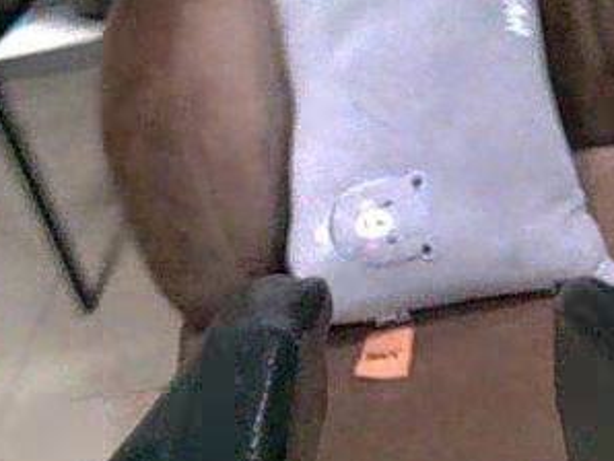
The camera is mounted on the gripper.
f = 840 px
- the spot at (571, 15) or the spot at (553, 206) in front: spot at (553, 206)
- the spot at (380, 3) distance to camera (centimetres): 67.1
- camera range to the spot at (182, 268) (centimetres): 72.2
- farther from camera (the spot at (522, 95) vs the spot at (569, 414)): spot at (522, 95)
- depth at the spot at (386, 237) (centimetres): 64.1
